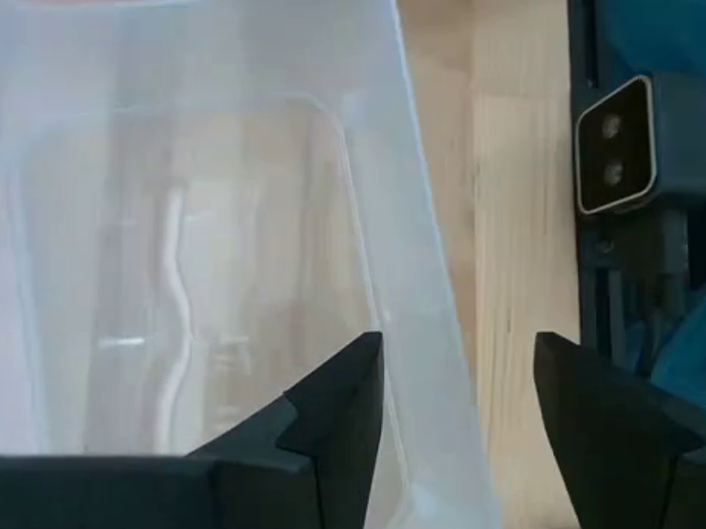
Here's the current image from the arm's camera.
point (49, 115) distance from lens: 19 cm.
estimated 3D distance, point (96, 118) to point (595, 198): 19 cm.
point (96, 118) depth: 20 cm.
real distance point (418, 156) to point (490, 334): 8 cm.
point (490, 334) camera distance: 19 cm.
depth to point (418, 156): 20 cm.
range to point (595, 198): 18 cm.
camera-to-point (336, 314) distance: 19 cm.
